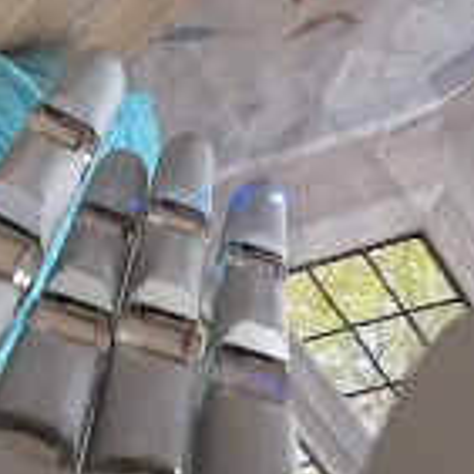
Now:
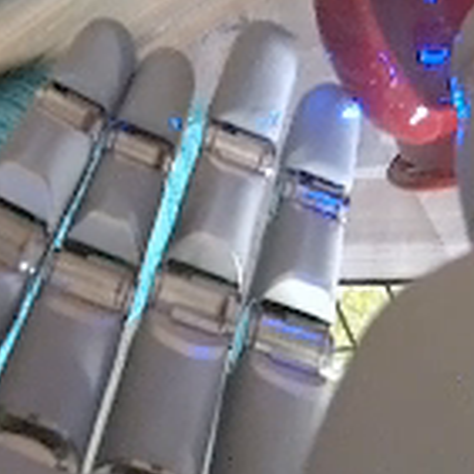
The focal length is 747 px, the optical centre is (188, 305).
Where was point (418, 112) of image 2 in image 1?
out of view
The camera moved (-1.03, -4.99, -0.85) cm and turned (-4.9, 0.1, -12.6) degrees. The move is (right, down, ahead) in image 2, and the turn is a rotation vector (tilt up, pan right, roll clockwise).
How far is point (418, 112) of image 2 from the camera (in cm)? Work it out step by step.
Same point in image 1: out of view, so can't triangulate
Depth by eye ≈ 14.2 cm
